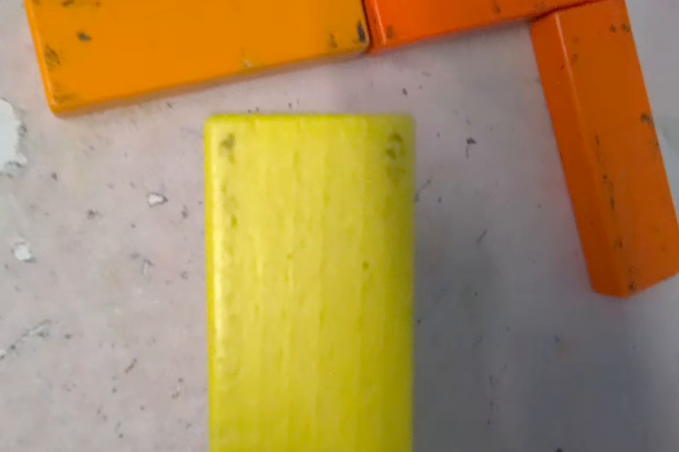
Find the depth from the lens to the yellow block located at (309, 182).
Its depth is about 3.2 inches.
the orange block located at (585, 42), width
It measures about 1.3 inches.
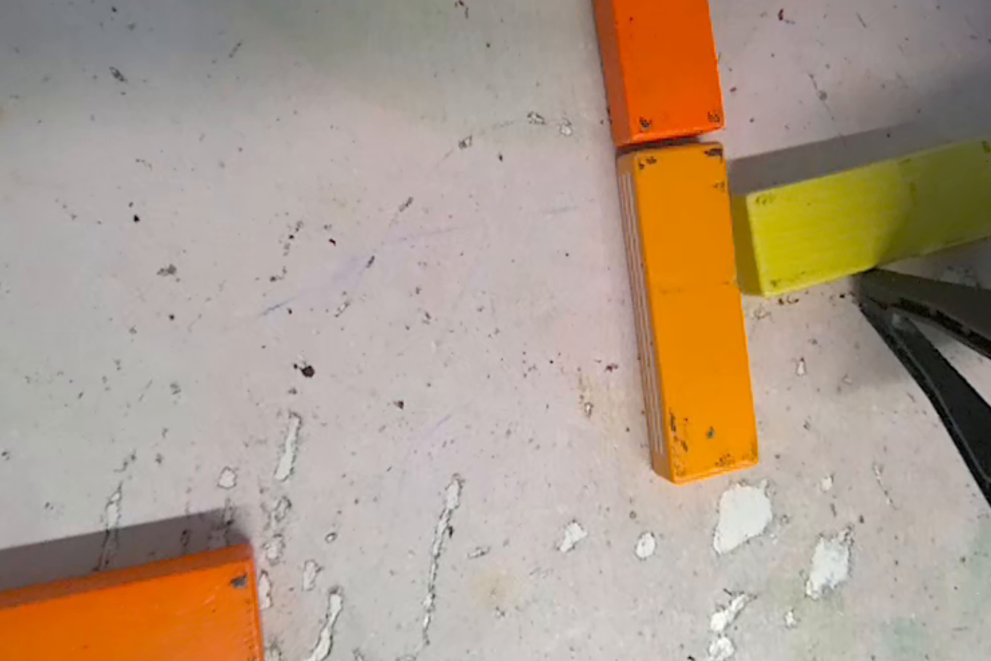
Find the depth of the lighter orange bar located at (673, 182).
Its depth is about 9.7 inches.
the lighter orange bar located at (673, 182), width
It measures about 1.2 inches.
